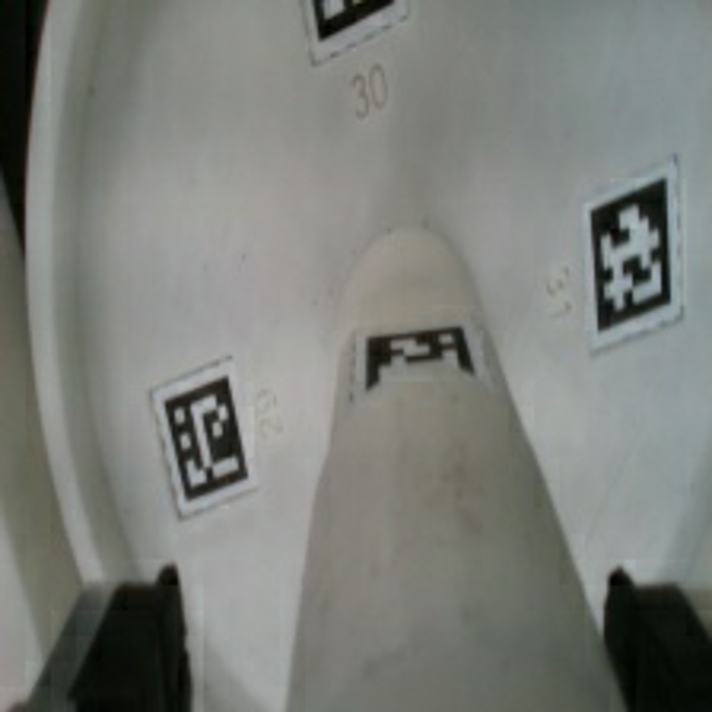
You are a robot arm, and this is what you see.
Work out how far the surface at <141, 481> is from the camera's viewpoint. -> 15.6 centimetres
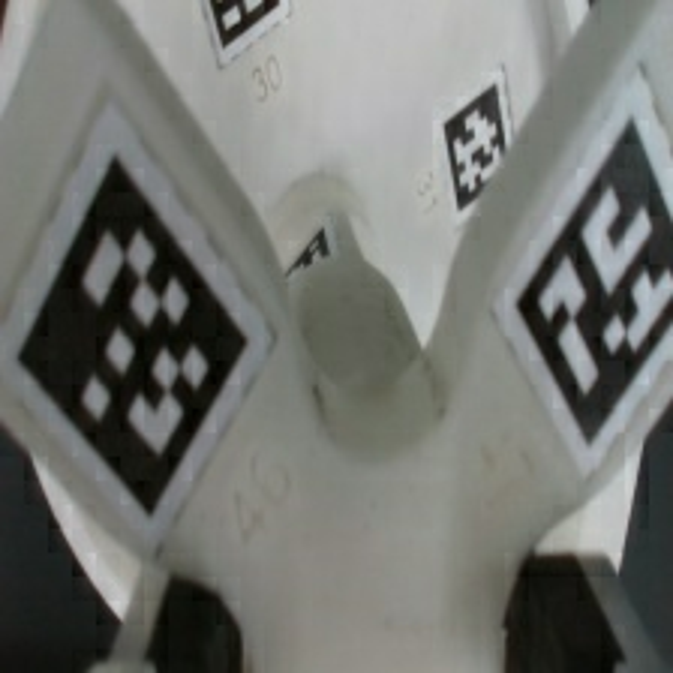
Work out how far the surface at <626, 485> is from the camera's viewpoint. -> 18.6 centimetres
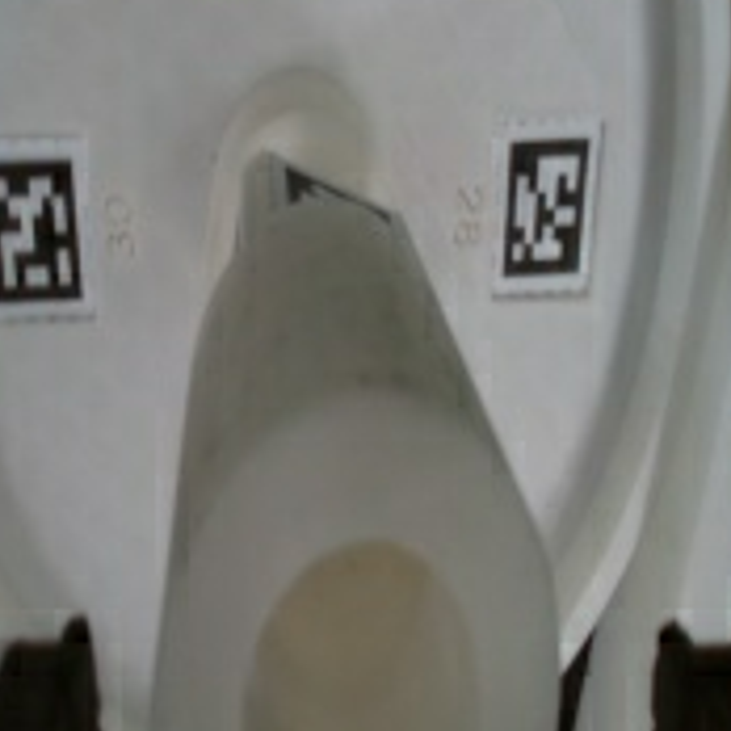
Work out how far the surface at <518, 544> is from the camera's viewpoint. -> 6.5 centimetres
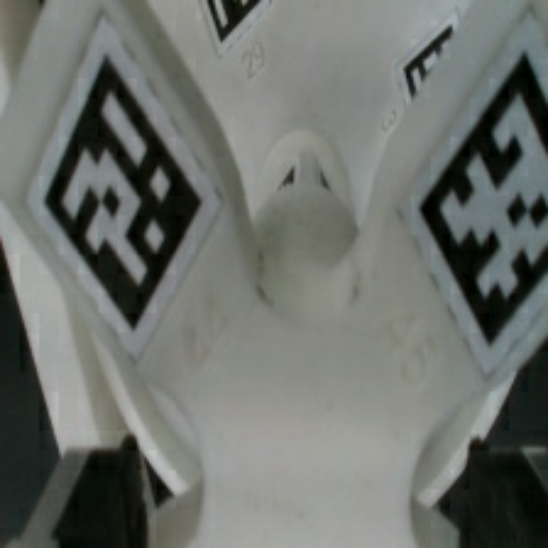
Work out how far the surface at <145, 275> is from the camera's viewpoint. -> 6.9 centimetres
